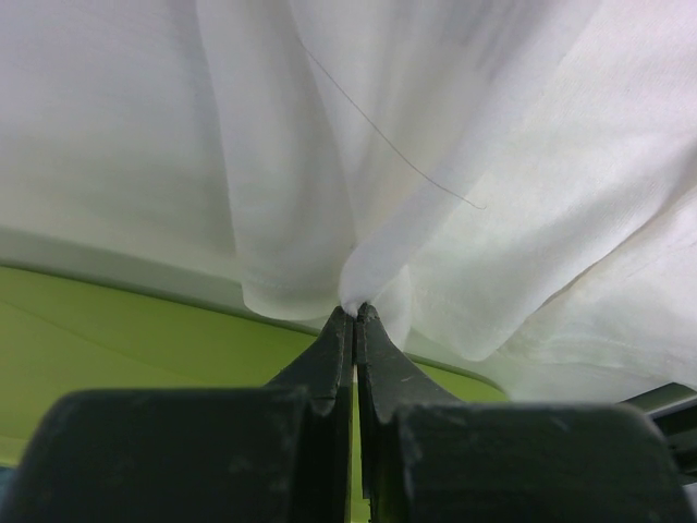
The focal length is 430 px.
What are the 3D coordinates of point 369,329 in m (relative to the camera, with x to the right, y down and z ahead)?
(0.004, 0.018, 0.117)

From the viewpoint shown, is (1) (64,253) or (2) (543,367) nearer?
(1) (64,253)

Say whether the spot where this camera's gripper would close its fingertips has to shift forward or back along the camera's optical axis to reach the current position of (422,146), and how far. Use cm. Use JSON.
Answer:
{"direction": "back", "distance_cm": 3.2}

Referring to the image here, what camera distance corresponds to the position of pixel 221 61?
10.5 cm

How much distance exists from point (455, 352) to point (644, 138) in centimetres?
11.0

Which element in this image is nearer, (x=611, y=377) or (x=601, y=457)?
(x=601, y=457)

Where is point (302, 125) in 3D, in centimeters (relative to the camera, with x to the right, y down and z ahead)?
(-1.4, -3.8, 11.8)

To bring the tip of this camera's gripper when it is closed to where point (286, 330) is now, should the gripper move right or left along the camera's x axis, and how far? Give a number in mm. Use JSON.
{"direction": "left", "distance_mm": 32}

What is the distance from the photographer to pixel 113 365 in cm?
15.5

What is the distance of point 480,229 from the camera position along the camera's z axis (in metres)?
0.141

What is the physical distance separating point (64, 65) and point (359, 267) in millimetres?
99

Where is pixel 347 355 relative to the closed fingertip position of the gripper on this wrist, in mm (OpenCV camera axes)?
(-2, 2, -52)

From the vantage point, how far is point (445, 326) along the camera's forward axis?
18.0 centimetres

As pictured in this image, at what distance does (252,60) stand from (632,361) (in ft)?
0.625

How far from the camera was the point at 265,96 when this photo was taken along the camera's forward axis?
112mm

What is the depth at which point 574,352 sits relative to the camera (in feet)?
0.591

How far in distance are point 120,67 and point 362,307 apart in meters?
0.096

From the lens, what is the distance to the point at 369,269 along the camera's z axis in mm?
140

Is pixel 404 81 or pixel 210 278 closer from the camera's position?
pixel 404 81

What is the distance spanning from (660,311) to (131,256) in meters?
0.208

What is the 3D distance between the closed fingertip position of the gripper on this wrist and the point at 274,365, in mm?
50

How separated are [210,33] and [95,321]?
0.409 feet

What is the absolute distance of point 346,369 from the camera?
8.9 cm

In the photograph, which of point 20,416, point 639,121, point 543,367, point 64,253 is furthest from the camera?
point 543,367

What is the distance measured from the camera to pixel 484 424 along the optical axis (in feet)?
0.105

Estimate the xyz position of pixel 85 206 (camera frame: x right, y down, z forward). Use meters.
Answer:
(-0.097, -0.020, 0.152)

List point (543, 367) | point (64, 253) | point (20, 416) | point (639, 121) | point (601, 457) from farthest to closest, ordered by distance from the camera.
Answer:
point (543, 367) → point (64, 253) → point (20, 416) → point (639, 121) → point (601, 457)
